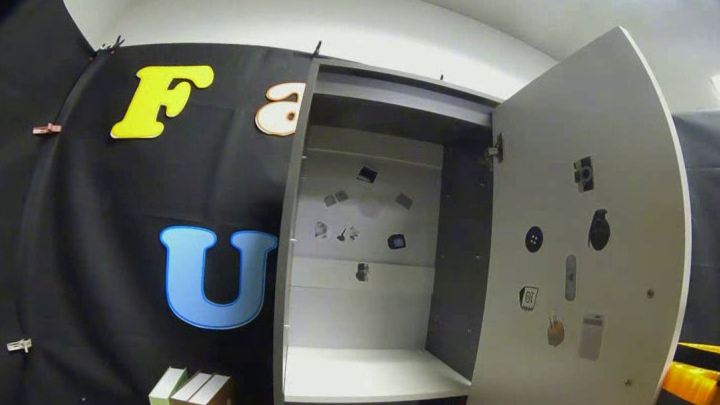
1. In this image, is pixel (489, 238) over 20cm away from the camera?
Yes
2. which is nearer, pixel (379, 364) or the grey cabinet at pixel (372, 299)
It looks like pixel (379, 364) is nearer.
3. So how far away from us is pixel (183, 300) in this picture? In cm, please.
Roughly 73.3cm.
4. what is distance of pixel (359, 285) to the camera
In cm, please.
It's 73.9cm away.
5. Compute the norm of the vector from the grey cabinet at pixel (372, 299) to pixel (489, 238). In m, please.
Around 0.339m.
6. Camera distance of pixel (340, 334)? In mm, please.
The camera is 705mm from pixel (340, 334).
